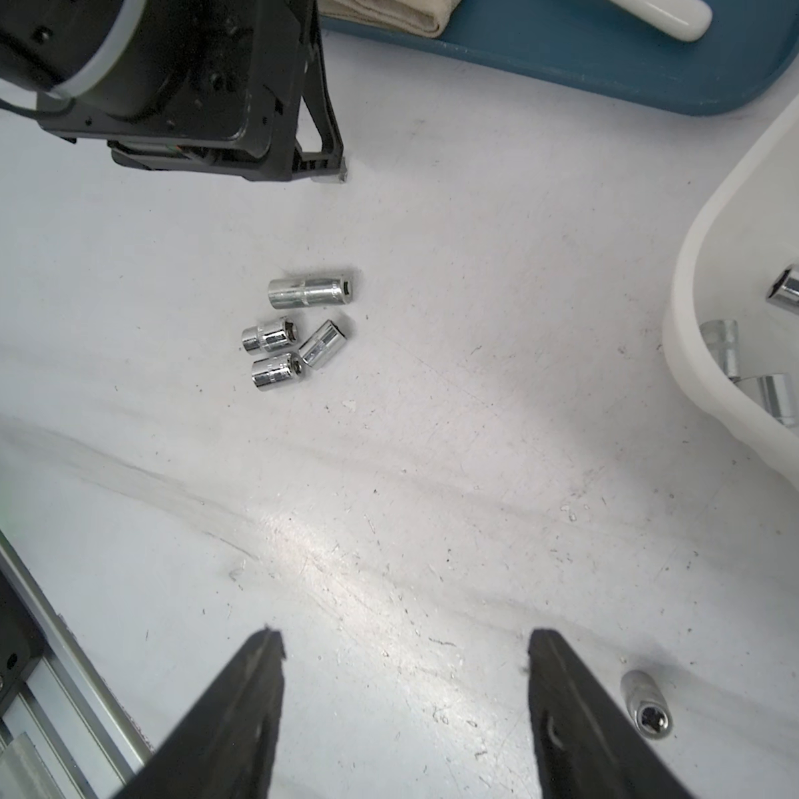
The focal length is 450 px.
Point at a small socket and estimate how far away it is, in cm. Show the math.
Location: (269, 337)
Opposite edges: (242, 345), (296, 329)
Size in the image = sqrt((296 - 242)^2 + (345 - 329)^2) = 56 px
True size: about 3.3 cm
Distance from the camera = focal length * true size / size in the image = 450 * 3.3 / 56 = 26.5 cm
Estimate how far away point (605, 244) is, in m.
0.226
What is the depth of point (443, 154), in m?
0.257
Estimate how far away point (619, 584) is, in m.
0.206
